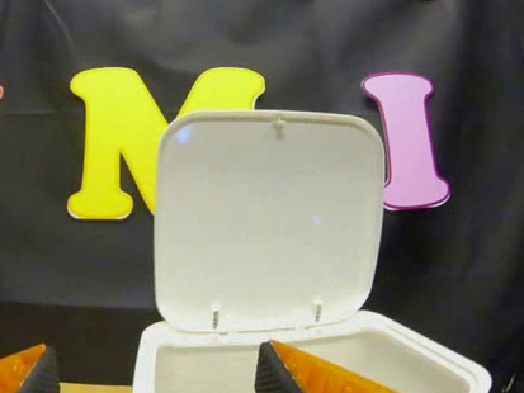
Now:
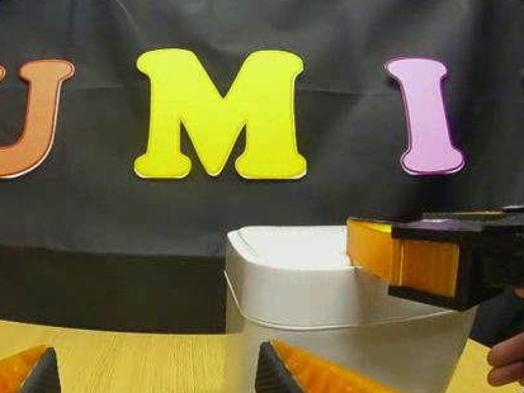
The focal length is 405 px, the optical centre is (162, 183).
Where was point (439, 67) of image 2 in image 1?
[423, 84]
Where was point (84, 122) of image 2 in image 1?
[13, 153]
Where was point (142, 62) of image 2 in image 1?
[77, 83]
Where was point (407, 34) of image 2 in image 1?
[387, 46]
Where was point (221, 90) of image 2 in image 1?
[167, 115]
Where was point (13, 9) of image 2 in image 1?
out of view
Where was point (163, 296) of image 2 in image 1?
[101, 351]
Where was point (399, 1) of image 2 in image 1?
[377, 8]
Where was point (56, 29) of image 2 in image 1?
out of view
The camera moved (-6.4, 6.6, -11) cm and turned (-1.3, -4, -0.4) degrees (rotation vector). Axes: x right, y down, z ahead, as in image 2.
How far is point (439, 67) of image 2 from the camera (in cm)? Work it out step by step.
Match in image 1: (423, 84)
Lens distortion: too large to triangulate
Estimated depth ~ 76.2 cm
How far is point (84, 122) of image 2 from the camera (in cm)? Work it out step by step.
Match in image 1: (13, 153)
Lens distortion: too large to triangulate
Estimated depth ~ 83.5 cm
